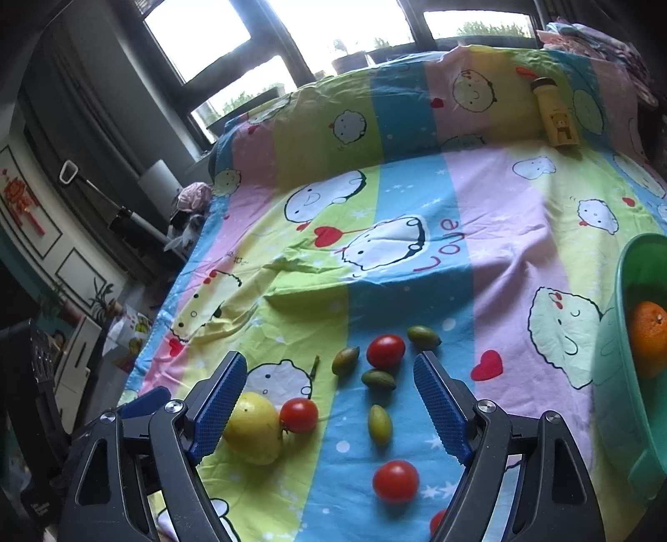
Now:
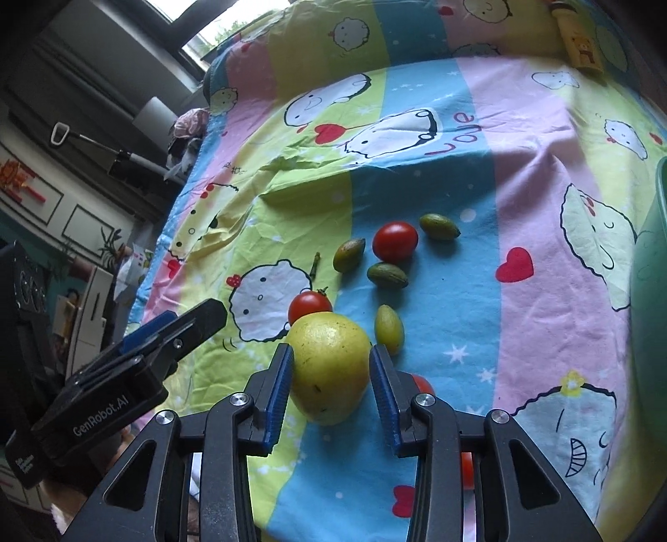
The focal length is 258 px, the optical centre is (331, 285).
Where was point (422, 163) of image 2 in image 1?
[411, 280]
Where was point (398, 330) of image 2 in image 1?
[388, 425]
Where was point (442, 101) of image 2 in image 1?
[430, 208]
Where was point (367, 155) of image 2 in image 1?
[362, 267]
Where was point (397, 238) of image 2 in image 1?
[388, 349]
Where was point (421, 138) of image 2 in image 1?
[411, 249]
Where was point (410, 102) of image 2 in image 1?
[401, 207]
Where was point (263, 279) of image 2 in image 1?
[267, 376]
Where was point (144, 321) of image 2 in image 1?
[142, 391]
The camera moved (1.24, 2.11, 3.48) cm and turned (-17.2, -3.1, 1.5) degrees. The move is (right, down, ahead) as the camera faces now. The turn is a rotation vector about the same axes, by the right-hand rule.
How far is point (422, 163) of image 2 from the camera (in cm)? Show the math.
Same point in image 1: (411, 280)
Lens distortion: too large to triangulate
Depth ≈ 17.3 cm
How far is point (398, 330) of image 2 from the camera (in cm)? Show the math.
Same point in image 1: (388, 425)
Lens distortion: too large to triangulate
Depth ≈ 15.0 cm
